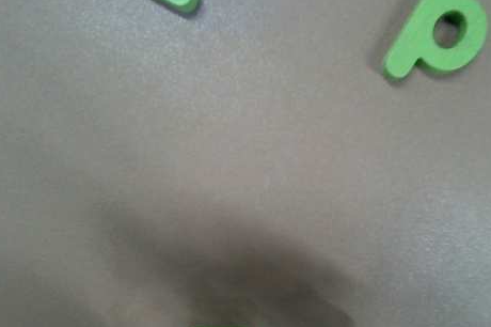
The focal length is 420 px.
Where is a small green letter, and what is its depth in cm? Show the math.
Position in the image: (416, 46)
Opposite edges: (406, 22), (468, 62)
Size in the image = √((468 − 406)² + (62 − 22)²) = 74 px
True size ≈ 2.4 cm
Distance = focal length × true size ÷ size in the image = 420 × 2.4 ÷ 74 = 13.6 cm
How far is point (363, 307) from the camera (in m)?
0.15
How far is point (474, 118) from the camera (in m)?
0.14
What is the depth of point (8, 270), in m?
0.15
